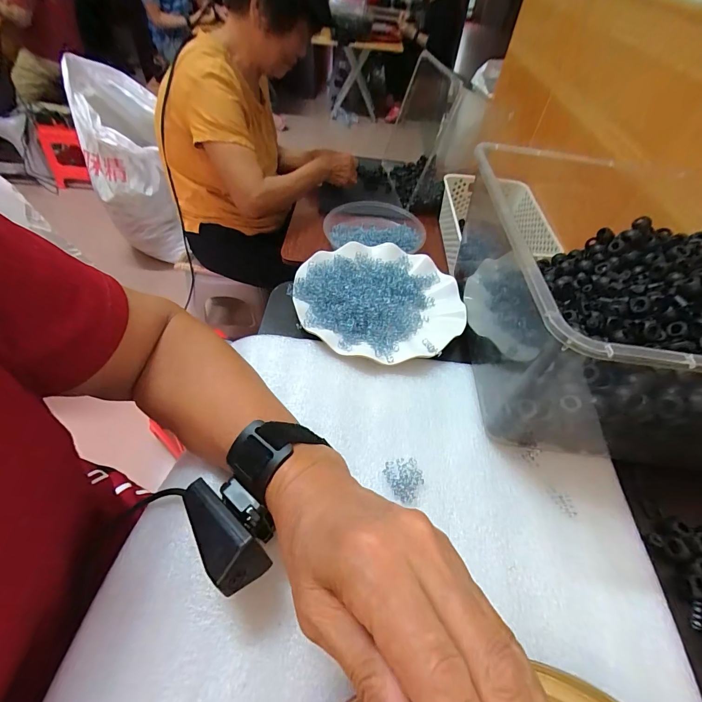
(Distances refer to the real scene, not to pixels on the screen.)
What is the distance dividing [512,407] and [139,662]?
28.6 centimetres

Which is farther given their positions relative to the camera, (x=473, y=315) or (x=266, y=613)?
(x=473, y=315)

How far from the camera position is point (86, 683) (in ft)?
0.66

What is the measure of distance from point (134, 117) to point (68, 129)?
34.14 inches

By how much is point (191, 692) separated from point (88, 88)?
5.781 ft

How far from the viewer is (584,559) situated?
10.24 inches

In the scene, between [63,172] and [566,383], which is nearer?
[566,383]

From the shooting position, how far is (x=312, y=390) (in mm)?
331

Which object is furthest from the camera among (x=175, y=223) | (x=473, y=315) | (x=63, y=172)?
(x=63, y=172)

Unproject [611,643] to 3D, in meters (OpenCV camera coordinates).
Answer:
(0.164, 0.184, 0.229)

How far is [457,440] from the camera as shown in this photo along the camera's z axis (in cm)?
31.2

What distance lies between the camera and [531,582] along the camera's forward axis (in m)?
0.25

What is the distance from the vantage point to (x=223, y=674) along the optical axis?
0.20 metres

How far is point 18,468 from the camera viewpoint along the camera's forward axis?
0.667ft

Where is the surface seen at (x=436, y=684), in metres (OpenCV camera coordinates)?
(0.026, 0.100, 0.109)

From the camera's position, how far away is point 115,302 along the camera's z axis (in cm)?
26.7

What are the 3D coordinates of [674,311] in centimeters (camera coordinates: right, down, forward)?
(27.7, -3.4, 31.2)

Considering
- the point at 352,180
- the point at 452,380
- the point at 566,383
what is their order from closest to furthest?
the point at 566,383 → the point at 452,380 → the point at 352,180

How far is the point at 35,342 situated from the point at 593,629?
38.4cm

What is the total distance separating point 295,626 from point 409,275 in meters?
0.35

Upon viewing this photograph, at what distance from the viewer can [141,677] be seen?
0.20 meters

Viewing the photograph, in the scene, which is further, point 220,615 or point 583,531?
point 583,531

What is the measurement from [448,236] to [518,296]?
66.3cm
